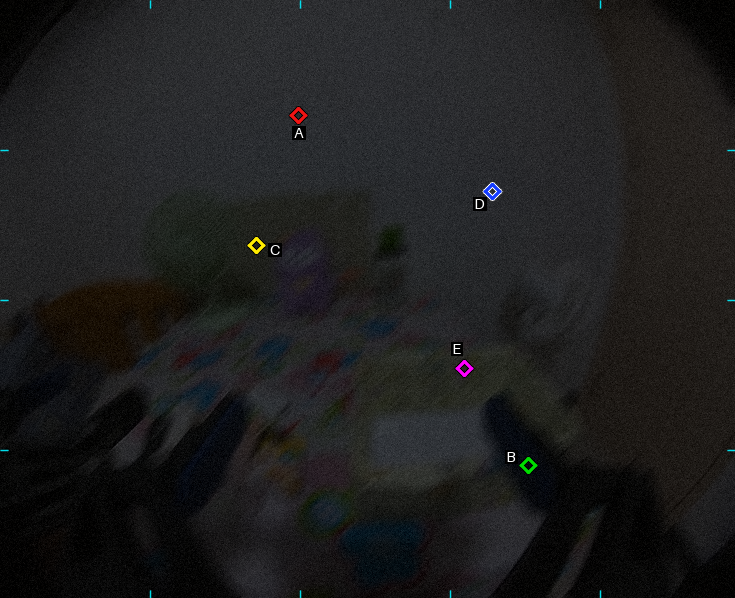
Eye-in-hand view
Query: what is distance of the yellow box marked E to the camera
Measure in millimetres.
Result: 311
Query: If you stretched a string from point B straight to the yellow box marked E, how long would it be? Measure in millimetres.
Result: 251
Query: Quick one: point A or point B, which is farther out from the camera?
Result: point A
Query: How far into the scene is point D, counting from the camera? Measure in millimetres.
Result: 727
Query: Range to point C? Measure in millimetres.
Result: 726
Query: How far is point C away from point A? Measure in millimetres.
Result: 381
